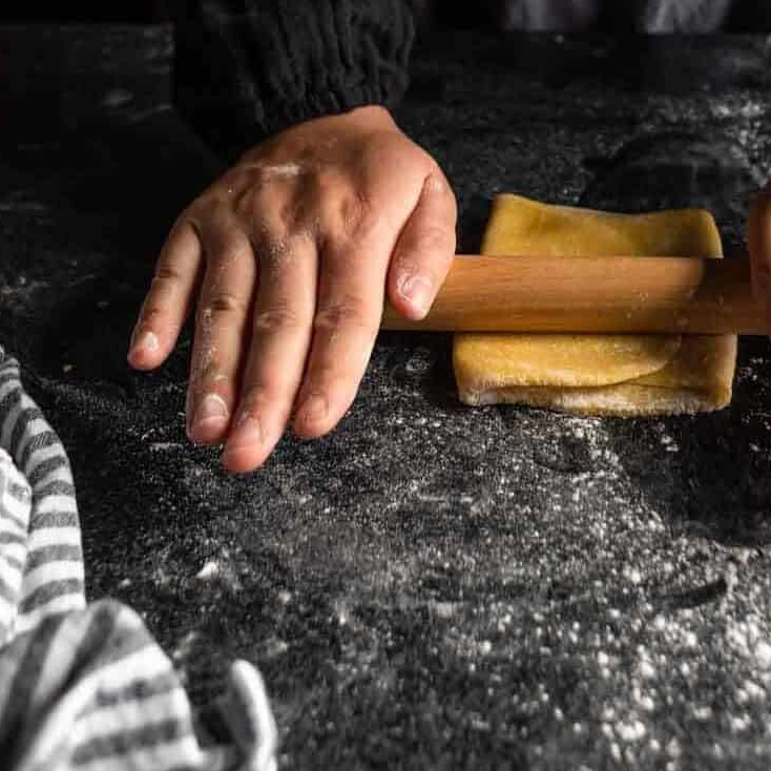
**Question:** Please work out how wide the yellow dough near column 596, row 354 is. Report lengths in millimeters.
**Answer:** 95mm

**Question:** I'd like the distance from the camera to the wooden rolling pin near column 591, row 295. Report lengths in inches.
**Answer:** 25.3in

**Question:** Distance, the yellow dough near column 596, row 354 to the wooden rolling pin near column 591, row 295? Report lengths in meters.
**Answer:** 0.020m

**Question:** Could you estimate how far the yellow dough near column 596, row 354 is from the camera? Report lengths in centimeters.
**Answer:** 64.4cm

